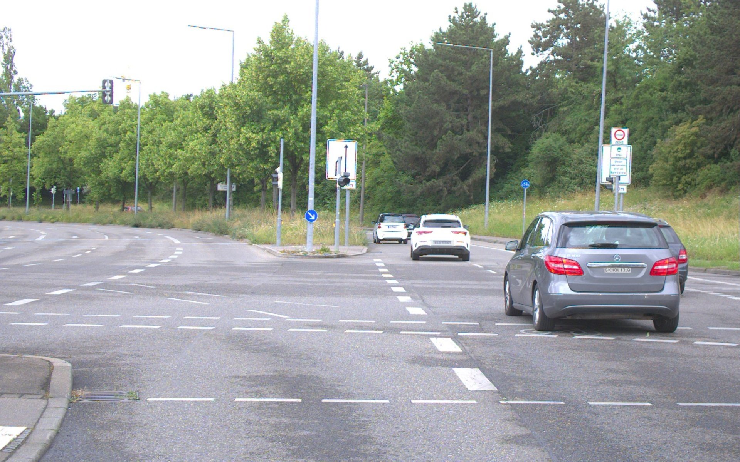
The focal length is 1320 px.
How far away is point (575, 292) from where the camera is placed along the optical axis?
15.5 meters

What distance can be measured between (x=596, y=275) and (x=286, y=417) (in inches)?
269

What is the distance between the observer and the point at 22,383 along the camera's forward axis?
10.5 meters

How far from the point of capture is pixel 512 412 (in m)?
9.80

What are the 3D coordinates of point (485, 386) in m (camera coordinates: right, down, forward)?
(1.02, 1.37, 11.35)

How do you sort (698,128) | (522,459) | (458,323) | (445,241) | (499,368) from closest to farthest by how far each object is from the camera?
(522,459)
(499,368)
(458,323)
(445,241)
(698,128)

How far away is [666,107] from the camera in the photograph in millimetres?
79369

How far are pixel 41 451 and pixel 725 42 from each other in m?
66.8

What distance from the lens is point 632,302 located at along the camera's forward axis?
15.4 meters

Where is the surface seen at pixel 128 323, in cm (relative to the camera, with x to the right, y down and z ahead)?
(-309, 125, 1709)

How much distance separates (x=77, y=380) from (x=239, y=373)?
5.56 ft

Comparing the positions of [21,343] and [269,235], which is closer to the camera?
[21,343]

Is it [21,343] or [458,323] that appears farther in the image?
[458,323]

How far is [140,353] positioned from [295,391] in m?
2.90

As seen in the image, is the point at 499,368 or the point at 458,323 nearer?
the point at 499,368

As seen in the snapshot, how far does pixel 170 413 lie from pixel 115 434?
95cm

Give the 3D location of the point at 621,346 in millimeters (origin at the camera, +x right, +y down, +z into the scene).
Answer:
(2875, 1351, 14958)

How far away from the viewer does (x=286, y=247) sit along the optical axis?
153 feet

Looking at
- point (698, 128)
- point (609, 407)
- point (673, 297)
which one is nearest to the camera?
point (609, 407)

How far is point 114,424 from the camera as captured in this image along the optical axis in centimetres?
915

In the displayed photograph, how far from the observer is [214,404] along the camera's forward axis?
10.2m

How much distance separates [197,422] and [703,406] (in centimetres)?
396

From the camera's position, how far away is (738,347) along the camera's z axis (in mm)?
14989
